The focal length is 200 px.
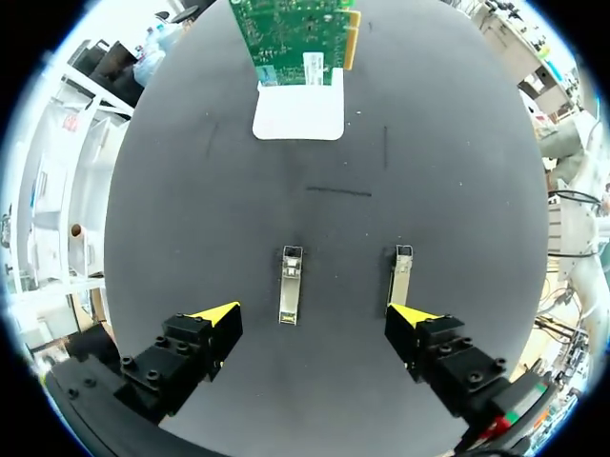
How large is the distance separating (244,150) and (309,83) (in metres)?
0.08

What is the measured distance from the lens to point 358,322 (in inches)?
6.00

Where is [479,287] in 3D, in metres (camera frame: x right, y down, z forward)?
(0.175, 0.057, 0.151)

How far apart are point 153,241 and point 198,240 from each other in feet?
0.21

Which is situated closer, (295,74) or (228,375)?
(295,74)

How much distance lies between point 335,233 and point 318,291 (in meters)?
0.05

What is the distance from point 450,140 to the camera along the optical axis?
157 mm

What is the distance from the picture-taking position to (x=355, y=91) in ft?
0.53

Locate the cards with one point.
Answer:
[297,39]

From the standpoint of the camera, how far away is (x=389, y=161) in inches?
6.21

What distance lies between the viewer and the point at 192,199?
16.0cm

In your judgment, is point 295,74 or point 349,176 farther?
point 349,176

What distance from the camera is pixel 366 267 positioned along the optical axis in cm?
15.5

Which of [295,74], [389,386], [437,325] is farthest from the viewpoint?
[389,386]

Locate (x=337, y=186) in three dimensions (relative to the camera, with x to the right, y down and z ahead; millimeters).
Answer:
(20, -38, 158)

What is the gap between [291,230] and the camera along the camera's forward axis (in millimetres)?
157

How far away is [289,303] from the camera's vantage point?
0.490 feet

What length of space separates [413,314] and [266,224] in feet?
0.41
